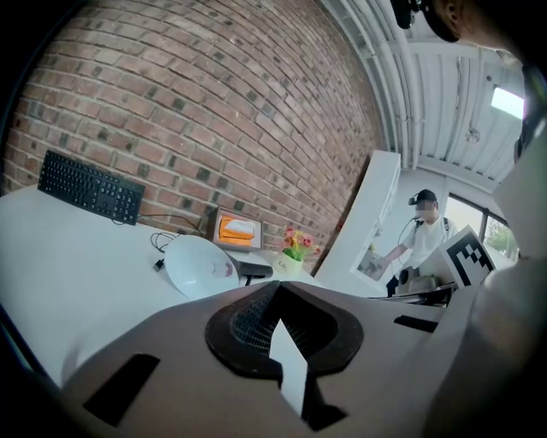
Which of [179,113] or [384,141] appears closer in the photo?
[179,113]

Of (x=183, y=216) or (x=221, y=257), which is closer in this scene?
(x=221, y=257)

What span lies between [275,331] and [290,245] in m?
0.294

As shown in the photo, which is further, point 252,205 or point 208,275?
point 252,205

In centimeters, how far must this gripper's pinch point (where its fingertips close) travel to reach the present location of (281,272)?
40.7

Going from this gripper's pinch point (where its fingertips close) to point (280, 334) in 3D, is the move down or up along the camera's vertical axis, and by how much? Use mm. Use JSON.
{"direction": "down", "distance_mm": 191}

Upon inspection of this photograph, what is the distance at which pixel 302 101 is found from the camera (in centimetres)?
48.1

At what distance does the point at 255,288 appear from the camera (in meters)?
0.096

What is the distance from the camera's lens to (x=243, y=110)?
0.377m

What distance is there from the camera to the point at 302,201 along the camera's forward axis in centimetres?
73.3

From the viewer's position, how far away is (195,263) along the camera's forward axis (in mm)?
207

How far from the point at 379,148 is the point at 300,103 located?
141.4cm

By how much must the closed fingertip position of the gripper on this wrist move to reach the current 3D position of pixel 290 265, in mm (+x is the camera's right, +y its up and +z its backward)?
(43, -127, -374)

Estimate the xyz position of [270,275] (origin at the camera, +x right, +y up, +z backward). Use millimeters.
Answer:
(-21, -183, -396)

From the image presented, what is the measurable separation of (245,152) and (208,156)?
0.136 meters

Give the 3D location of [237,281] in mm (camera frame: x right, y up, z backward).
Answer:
(-67, -105, -202)

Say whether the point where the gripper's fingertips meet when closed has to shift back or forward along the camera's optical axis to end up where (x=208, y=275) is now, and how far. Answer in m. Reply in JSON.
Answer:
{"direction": "forward", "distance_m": 0.105}

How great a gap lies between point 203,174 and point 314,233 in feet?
2.672

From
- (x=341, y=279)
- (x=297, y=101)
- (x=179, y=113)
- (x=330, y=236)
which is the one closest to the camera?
(x=179, y=113)

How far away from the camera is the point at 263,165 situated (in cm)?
51.3

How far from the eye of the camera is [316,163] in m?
0.690

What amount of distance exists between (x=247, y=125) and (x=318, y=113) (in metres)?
0.421

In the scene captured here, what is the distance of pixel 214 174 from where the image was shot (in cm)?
41.7

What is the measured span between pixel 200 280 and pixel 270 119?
583mm

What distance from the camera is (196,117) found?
1.003ft

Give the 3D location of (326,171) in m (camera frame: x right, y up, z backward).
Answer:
(0.319, 0.304, -0.769)

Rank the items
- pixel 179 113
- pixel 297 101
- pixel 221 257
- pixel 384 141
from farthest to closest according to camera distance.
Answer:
pixel 384 141 → pixel 297 101 → pixel 179 113 → pixel 221 257
